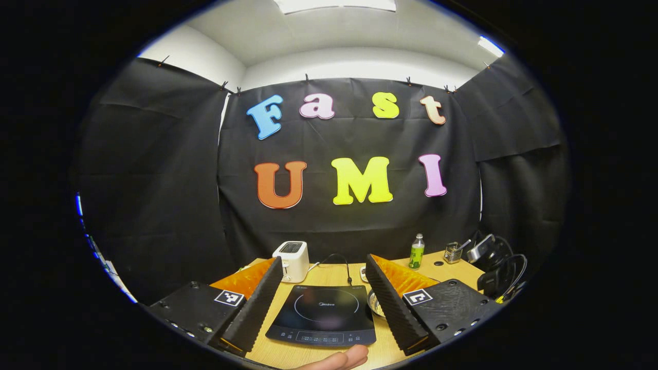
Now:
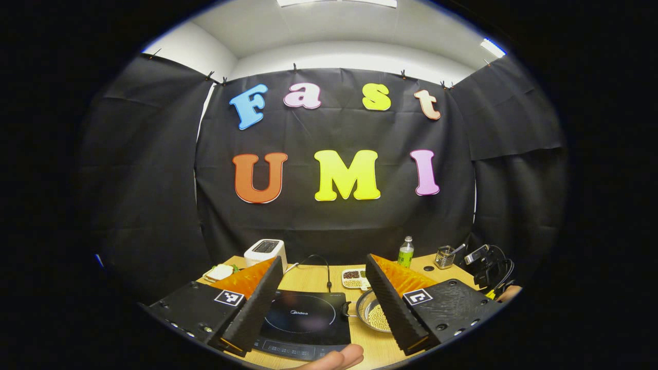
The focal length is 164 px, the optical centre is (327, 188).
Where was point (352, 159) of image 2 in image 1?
[366, 165]
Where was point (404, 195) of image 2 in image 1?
[415, 196]
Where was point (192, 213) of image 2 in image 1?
[215, 218]
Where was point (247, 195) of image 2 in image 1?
[269, 201]
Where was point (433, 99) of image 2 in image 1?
[438, 105]
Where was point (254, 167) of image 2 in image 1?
[275, 175]
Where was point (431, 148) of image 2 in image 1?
[438, 152]
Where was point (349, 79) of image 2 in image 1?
[359, 88]
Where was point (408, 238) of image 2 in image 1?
[419, 235]
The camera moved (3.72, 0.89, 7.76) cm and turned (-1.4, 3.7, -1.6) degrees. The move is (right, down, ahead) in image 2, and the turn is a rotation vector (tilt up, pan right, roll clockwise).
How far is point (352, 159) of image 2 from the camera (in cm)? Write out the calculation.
In image 1: (366, 165)
Lens distortion: small
Corrected for the turn = (366, 165) rotated by (1.4, -3.7, 1.6) degrees = (356, 162)
Parallax in x = 356 - 352 = 4 px, too small to triangulate
Estimated depth ≈ 84.7 cm
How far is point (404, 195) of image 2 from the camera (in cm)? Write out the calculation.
In image 1: (415, 196)
Lens distortion: too large to triangulate
Estimated depth ≈ 81.2 cm
